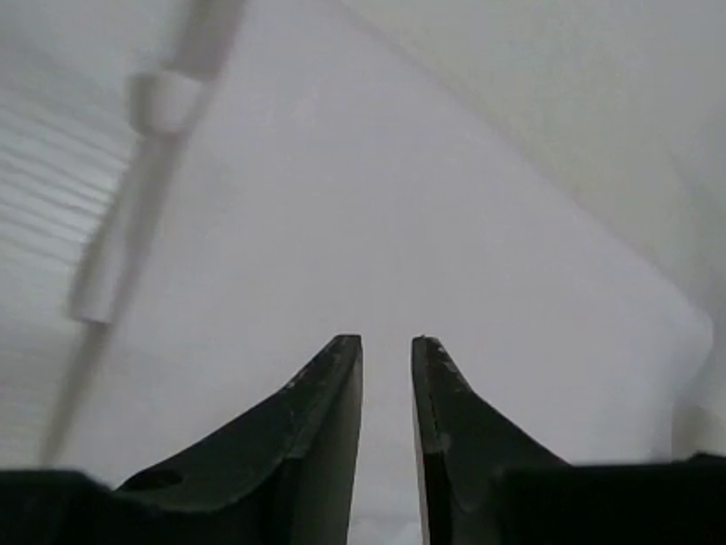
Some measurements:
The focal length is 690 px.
1. From this vantage point, how far off is point column 443, row 254? Round it. Tell me briefly.
I'd estimate 28 cm.
2. How far apart are point column 30, row 32 and point column 686, row 46 in real space, point to point? Round it. Tell me briefly.
Roughly 40 cm in a straight line.
3. How far off is point column 30, row 32 from whoever took this picture? Round it. Tell me briefly.
About 17 cm.
